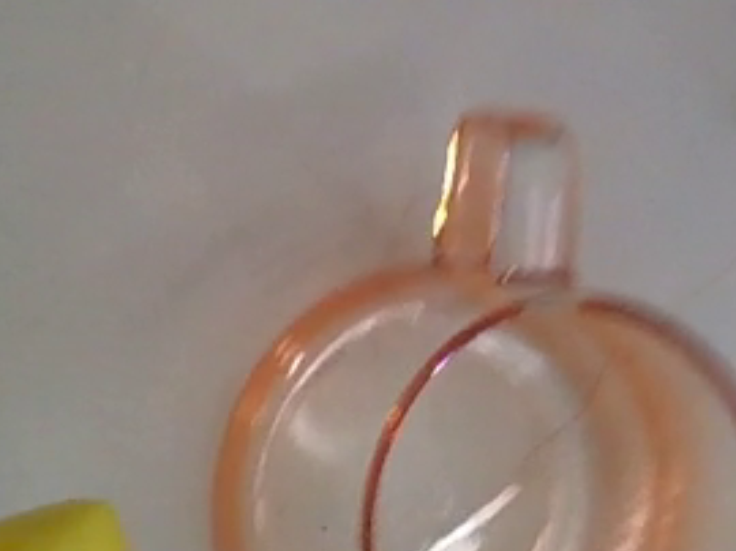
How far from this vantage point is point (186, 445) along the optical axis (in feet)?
0.814

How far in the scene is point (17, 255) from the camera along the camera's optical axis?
0.244 m

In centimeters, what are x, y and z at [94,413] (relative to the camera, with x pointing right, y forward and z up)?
(-5.9, 24.4, -2.9)

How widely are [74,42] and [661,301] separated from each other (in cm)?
16.1

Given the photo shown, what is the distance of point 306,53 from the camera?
0.264 m

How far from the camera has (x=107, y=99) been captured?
251mm

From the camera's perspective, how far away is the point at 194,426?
0.817 feet

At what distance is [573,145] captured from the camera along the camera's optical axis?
0.279 m

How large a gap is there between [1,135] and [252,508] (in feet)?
0.330

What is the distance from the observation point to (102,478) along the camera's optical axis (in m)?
0.243

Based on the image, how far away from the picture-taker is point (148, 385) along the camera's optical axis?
247 millimetres

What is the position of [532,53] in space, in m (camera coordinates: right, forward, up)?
(0.044, 0.279, 0.059)

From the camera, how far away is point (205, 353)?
251 millimetres

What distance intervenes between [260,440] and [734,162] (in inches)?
5.88

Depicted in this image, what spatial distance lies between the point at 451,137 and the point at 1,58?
103 mm

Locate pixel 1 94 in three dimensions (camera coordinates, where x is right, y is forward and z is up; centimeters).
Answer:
(-8.2, 24.6, 4.1)

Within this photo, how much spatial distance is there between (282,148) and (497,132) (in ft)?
0.213
